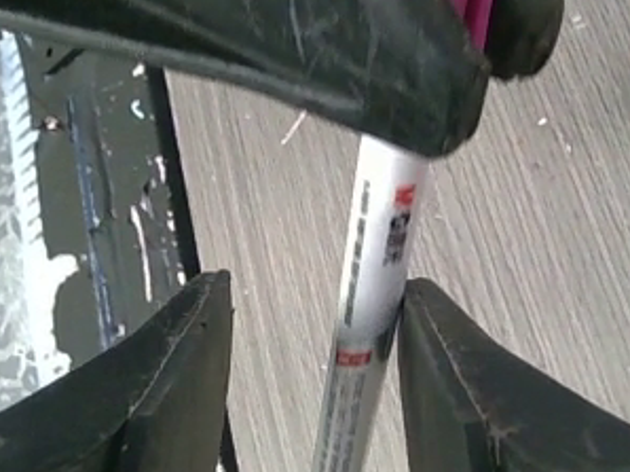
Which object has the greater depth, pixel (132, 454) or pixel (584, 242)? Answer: pixel (584, 242)
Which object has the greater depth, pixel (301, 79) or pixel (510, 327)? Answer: pixel (510, 327)
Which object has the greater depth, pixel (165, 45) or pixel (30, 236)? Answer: pixel (30, 236)
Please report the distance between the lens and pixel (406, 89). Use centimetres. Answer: ~10 centimetres
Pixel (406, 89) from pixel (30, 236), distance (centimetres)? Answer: ~41 centimetres
